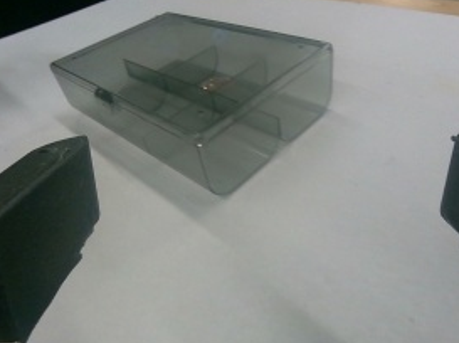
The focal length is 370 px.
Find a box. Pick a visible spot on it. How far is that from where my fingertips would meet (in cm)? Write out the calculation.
Where the fingertips would meet: at (272, 172), depth ≈ 11.2 cm
Box: at (174, 91), depth ≈ 29.5 cm
Forward = object depth − fingertip depth = 29.5 − 11.2 = 18.3 cm
Right of the fingertips ≈ -6.5 cm
Down from the fingertips ≈ -5.4 cm
Distance = √(forward² + right² + down²) = √(18.3² + (-6.5)² + (-5.4)²) = 20.2 cm
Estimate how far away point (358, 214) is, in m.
0.19
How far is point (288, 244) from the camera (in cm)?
18.2
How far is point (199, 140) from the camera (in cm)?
18.2
